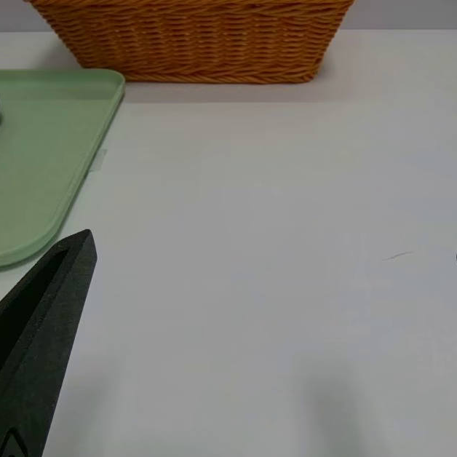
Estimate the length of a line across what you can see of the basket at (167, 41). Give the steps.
Physical size ≈ 23.8 cm
Edge pixels: (62, 41), (329, 41)
Apparent size = 329 − 62 = 267 px
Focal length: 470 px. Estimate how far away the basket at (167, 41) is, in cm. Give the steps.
Distance = focal length × physical size / apparent size = 470 × 23.8 / 267 = 41.9 cm
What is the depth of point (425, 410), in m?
0.20
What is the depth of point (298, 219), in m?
0.29
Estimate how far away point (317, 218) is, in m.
0.29
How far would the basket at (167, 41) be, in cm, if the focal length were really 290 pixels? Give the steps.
Distance = focal length × physical size / apparent size = 290 × 23.8 / 267 = 25.9 cm
